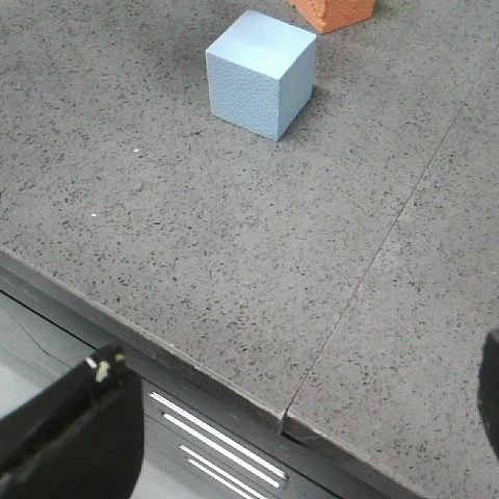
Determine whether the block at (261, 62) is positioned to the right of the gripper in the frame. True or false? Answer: false
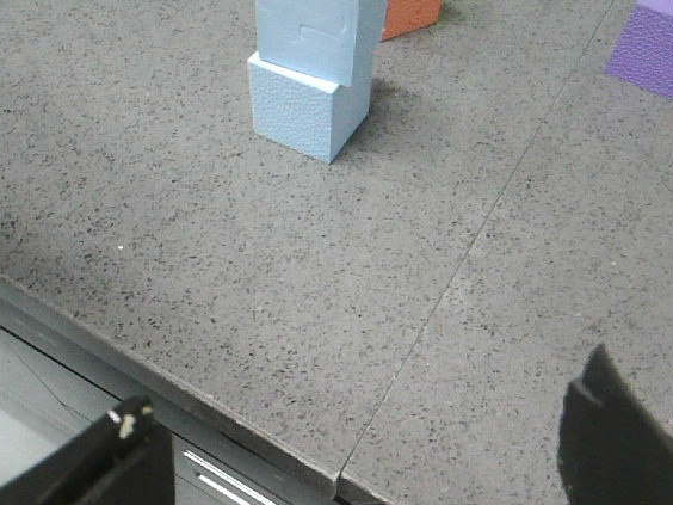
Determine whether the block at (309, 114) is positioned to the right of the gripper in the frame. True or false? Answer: false
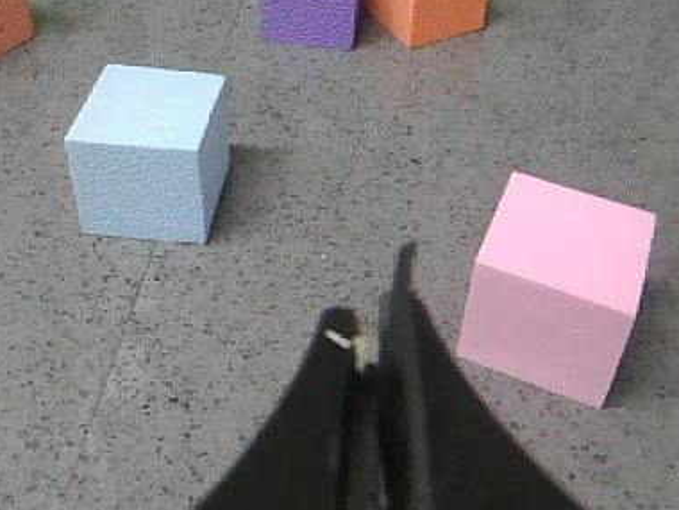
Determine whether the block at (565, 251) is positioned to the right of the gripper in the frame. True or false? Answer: true
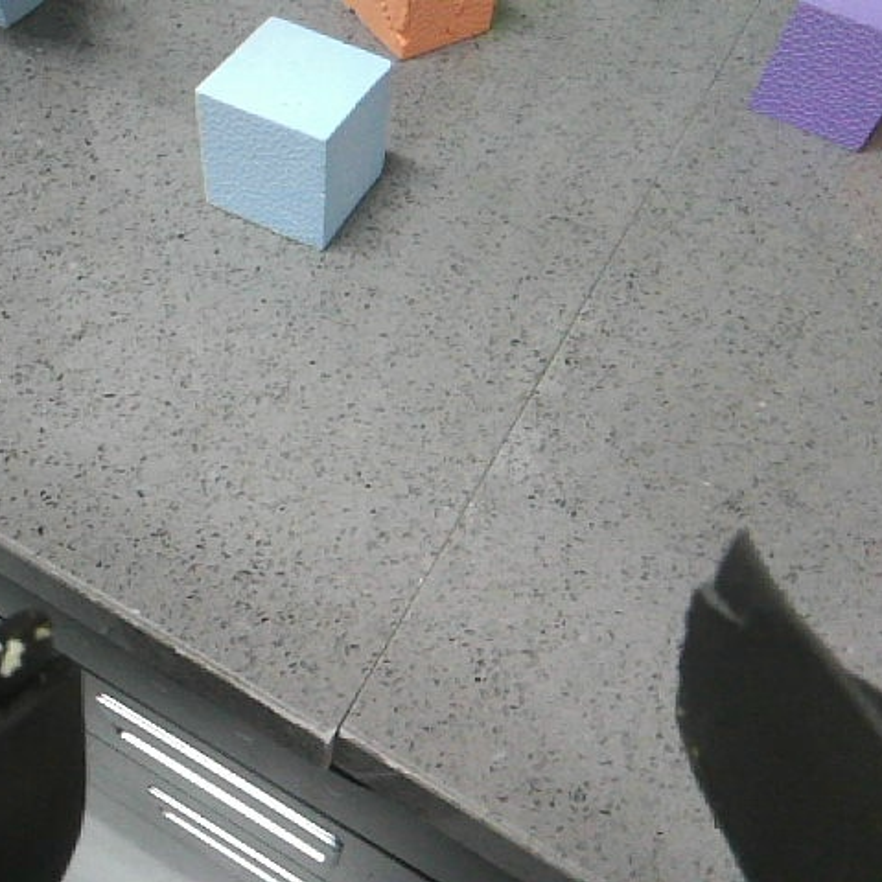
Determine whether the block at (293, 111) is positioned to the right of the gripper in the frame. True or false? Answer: false
